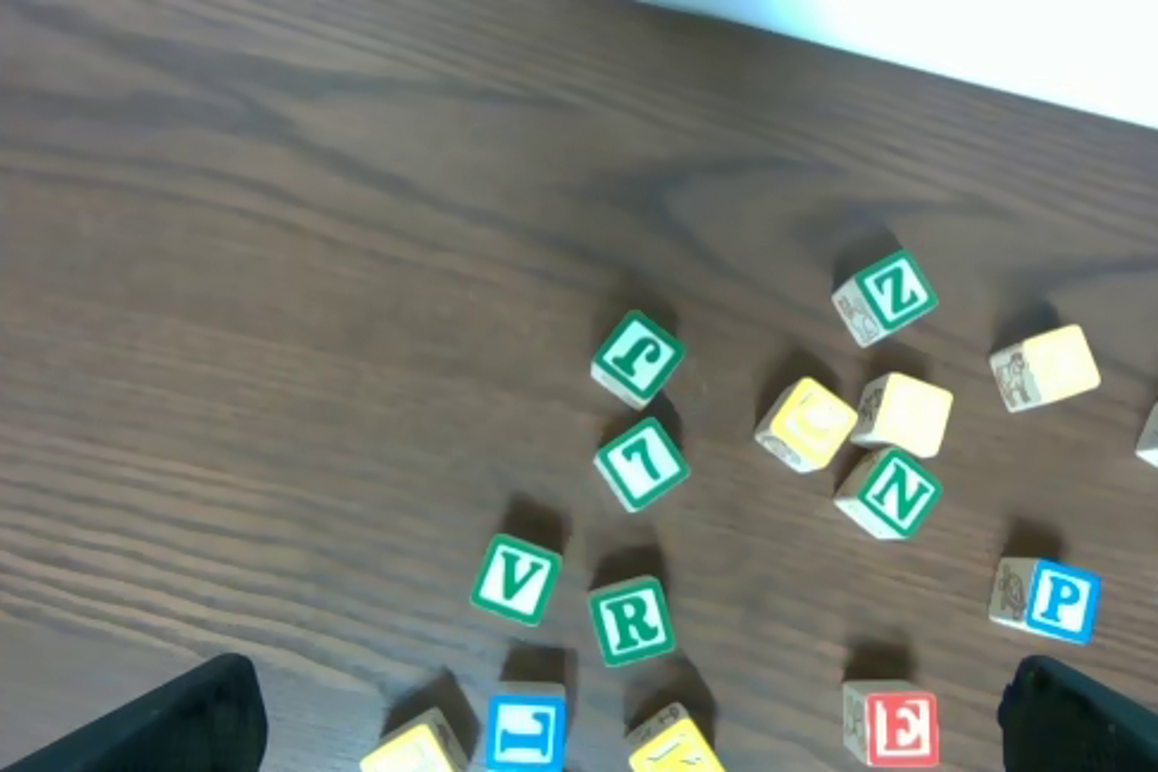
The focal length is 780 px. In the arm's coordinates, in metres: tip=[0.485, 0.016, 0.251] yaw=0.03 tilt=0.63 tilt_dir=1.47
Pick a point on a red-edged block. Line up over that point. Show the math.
Red-edged block: at (892, 737)
Going straight down, the gripper lands at: (567, 599)
Error right in the picture ≈ 0.134 m
Error up in the picture ≈ -0.055 m
Picture right, in the arm's axes = (cos(yaw), sin(yaw)) = (cos(0.03), sin(0.03)) = (1.000, 0.030)
Picture up, in the arm's axes = (-sin(yaw), cos(yaw)) = (-0.030, 1.000)
Move = error right × picture right + error up × picture up = 0.134 × (1.000, 0.030) + (-0.055) × (-0.030, 1.000) = (0.136, -0.051) m
Target = tip + move = (0.485, 0.016) + (0.136, -0.051) = (0.621, -0.035) m
Distance to move = √(0.136² + (-0.051)²) = 0.145 m
Lined up before moving (within 0.02 m)? 0.145 ≥ 0.02, so no
